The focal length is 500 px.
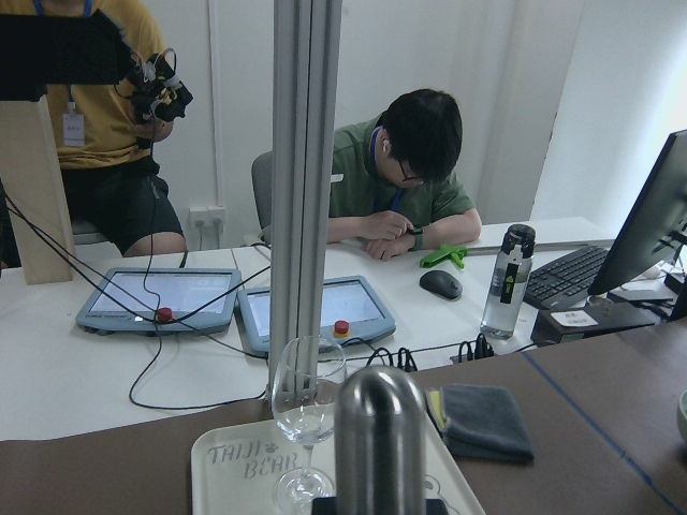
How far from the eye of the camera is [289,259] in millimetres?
579

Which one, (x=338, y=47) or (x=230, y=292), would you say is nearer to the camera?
(x=338, y=47)

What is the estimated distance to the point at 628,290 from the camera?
1114 mm

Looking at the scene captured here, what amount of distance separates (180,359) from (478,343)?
1.933ft

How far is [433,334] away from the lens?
1077 millimetres

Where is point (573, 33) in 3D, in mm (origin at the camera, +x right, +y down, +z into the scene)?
(951, -940, 2063)

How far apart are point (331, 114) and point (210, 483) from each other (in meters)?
0.451

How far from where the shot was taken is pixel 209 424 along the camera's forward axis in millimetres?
687

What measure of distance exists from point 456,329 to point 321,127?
2.292 ft

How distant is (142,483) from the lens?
58.8 cm

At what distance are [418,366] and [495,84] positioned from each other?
1923mm

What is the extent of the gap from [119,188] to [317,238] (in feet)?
3.464

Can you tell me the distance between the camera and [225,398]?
0.884 metres

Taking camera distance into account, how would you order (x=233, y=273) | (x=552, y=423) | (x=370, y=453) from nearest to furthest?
(x=370, y=453), (x=552, y=423), (x=233, y=273)

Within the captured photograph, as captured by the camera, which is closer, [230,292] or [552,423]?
[552,423]

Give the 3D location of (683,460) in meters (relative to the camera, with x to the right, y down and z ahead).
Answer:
(0.504, 0.298, 0.737)

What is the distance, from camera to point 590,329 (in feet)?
3.344

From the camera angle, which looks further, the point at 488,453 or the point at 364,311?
the point at 364,311

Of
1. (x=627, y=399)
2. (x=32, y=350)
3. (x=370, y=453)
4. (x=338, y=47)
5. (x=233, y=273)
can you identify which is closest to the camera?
(x=370, y=453)

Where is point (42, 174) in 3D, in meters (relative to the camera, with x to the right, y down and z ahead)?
(-0.624, -0.178, 1.030)

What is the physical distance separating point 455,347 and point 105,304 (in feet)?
2.414

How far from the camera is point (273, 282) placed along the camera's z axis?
0.592 metres

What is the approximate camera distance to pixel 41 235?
1.069m
